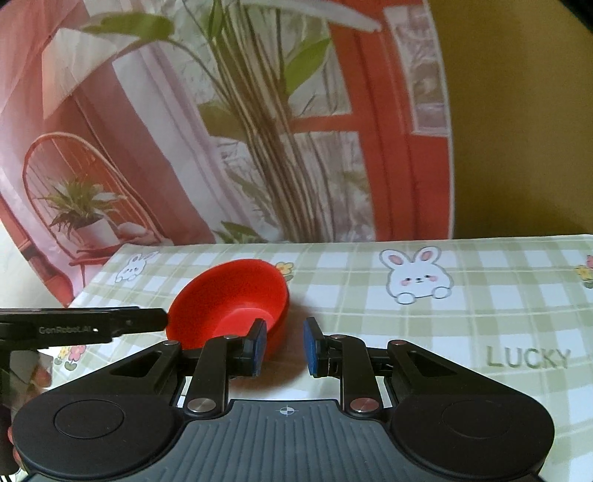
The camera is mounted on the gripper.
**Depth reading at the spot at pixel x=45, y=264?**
701mm

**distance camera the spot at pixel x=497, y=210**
285mm

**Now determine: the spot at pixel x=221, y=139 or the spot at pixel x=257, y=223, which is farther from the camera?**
the spot at pixel x=257, y=223

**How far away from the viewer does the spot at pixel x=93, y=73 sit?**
274mm

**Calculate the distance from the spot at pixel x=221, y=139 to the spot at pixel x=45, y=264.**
842mm

